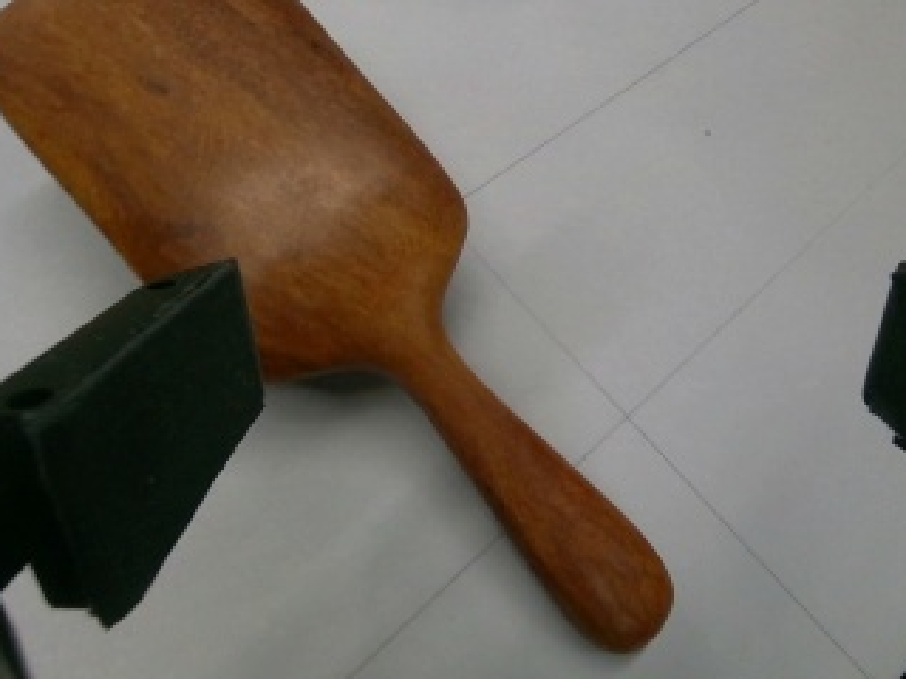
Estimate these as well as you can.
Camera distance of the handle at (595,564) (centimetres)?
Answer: 15.7 cm.
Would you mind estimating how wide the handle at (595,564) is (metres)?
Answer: 0.022 m.
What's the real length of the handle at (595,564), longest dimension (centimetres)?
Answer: 9.6 cm.
